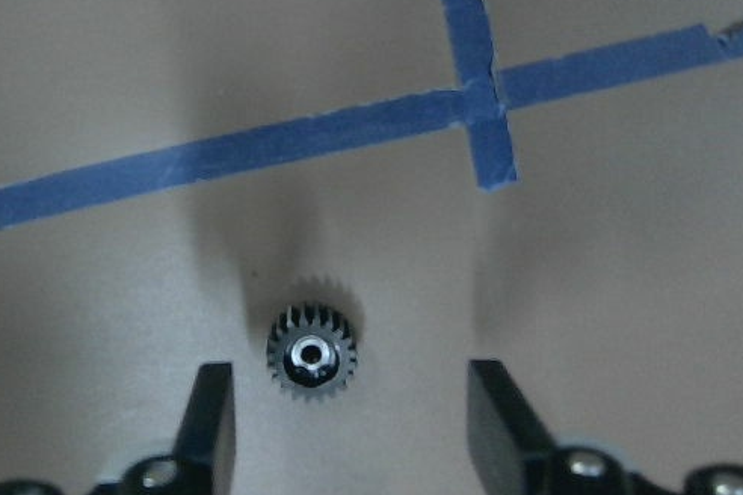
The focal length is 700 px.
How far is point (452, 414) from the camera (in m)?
0.18
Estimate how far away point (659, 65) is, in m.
0.17
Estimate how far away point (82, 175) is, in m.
0.17
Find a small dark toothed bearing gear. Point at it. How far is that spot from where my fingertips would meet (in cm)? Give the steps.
Where the fingertips would meet: at (349, 399), depth ≈ 16.0 cm
Small dark toothed bearing gear: at (313, 356), depth ≈ 17.4 cm
Forward = object depth − fingertip depth = 17.4 − 16.0 = 1.4 cm
Right of the fingertips ≈ -0.8 cm
Down from the fingertips ≈ -0.6 cm
Straight-line distance = √(forward² + right² + down²) = √(1.4² + (-0.8)² + (-0.6)²) = 1.7 cm
